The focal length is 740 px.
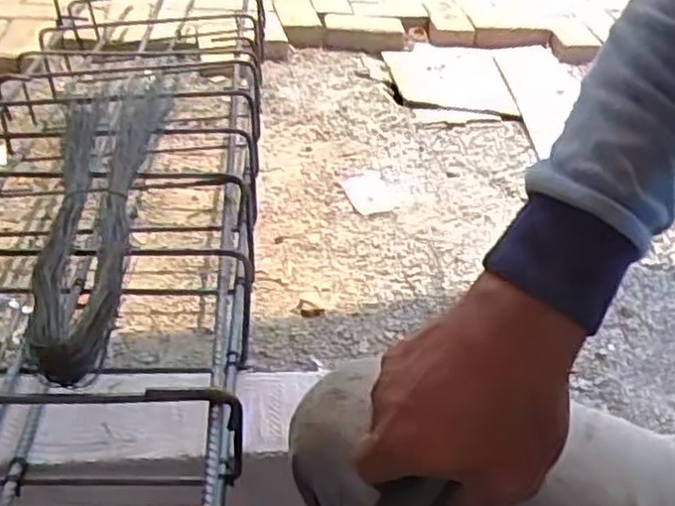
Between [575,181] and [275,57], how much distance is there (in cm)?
158.4

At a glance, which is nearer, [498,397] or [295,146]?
[498,397]

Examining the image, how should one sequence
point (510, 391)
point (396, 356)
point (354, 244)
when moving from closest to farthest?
1. point (510, 391)
2. point (396, 356)
3. point (354, 244)

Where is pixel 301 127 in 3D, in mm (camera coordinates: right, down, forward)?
(-77, -265, 1564)

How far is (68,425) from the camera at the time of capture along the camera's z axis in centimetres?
63.9

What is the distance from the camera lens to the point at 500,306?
12.38 inches

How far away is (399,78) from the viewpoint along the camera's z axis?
180.4 cm

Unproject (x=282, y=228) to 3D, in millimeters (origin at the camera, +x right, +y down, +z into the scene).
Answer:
(-93, -41, 1251)

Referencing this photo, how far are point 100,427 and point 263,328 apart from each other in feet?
1.389

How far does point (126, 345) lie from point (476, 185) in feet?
2.357

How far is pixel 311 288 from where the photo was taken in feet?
3.711

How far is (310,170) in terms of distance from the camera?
142.3 cm

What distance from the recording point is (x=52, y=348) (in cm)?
51.9

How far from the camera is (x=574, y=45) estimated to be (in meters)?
1.926

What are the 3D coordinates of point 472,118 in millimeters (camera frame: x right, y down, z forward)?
(295, -293, 1610)

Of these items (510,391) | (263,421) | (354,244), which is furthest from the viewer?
(354,244)

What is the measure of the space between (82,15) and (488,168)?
0.834 meters

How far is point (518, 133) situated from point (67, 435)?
3.887 ft

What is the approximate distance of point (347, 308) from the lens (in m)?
1.099

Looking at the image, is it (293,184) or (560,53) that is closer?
(293,184)

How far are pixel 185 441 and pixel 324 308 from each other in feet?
1.569

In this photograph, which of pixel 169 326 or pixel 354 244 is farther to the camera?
pixel 354 244

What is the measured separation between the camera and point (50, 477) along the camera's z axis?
60.3 centimetres
